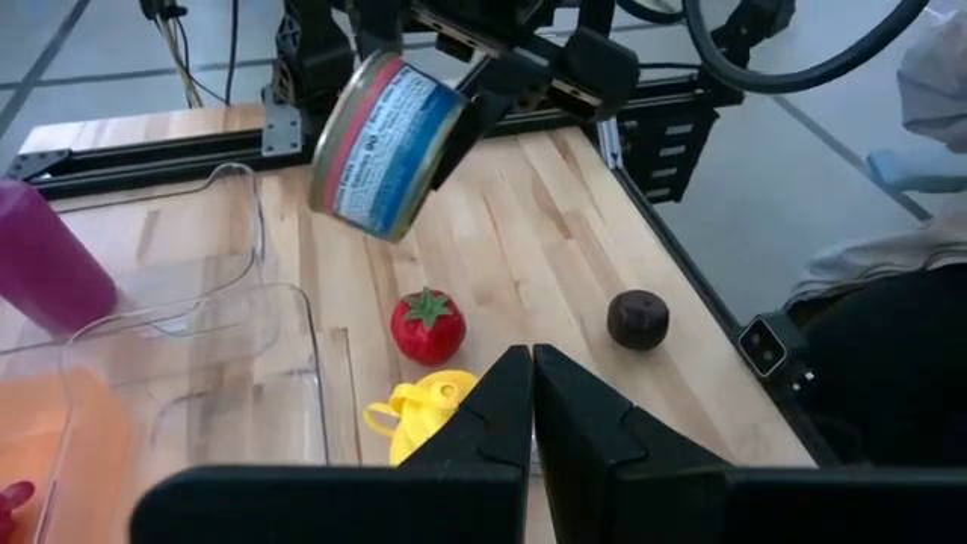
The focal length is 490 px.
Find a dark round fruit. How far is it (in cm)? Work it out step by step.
Location: (636, 309)
Endpoints: (608, 320), (668, 320)
Span in the image = 668 - 608 = 60 px
True span ≈ 5.3 cm
Distance = focal length × true span / span in the image = 490 × 5.3 / 60 = 43.3 cm
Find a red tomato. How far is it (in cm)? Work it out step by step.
Location: (428, 325)
Endpoints: (407, 297), (447, 357)
Span in the image = √((447 - 407)² + (357 - 297)²) = 72 px
True span ≈ 6.4 cm
Distance = focal length × true span / span in the image = 490 × 6.4 / 72 = 43.6 cm
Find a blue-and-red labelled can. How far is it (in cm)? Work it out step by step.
Location: (398, 108)
Endpoints: (349, 223), (415, 69)
Span in the image = √((415 - 349)² + (223 - 69)²) = 168 px
True span ≈ 7.4 cm
Distance = focal length × true span / span in the image = 490 × 7.4 / 168 = 21.6 cm
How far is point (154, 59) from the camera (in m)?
2.655
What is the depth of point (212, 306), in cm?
49.5
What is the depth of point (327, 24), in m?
0.548
